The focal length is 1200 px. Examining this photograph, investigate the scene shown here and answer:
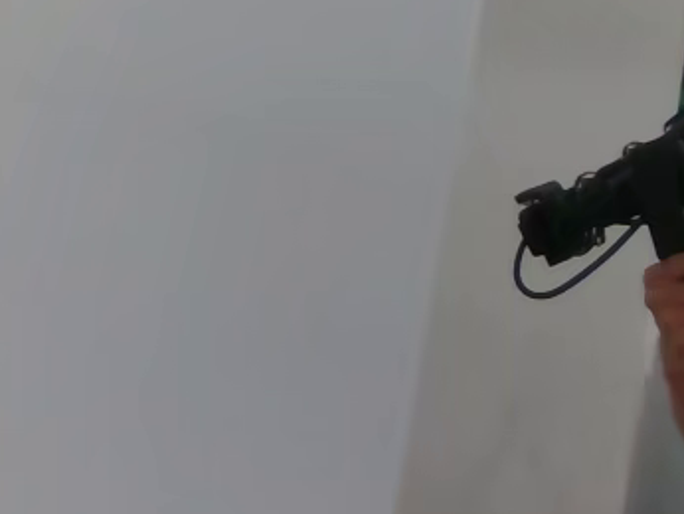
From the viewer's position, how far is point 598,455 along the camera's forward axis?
1735mm

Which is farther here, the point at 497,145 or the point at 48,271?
the point at 497,145

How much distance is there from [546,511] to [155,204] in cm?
103.6

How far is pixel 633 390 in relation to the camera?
1758 mm

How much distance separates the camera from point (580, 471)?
5.669 ft

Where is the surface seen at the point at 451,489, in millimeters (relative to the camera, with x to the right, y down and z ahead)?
(158, 335, 1727)

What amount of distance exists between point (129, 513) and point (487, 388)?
103.5cm

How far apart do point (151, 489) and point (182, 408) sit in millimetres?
57

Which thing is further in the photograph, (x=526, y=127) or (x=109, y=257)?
(x=526, y=127)

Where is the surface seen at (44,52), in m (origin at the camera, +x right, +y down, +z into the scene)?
(-0.211, -0.146, 0.868)

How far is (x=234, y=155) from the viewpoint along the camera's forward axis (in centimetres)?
87.0

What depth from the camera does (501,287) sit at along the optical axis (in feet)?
6.00

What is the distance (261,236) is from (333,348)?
96 mm

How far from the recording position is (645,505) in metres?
1.82

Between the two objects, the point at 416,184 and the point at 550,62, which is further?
the point at 550,62

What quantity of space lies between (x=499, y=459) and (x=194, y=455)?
99.4 centimetres

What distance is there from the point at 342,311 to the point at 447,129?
0.16m

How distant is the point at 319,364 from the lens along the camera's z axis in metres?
0.84

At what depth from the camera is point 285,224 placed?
2.826 ft

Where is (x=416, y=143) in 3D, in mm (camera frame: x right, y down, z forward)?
(55, -84, 885)

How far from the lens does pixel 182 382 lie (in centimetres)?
82.6
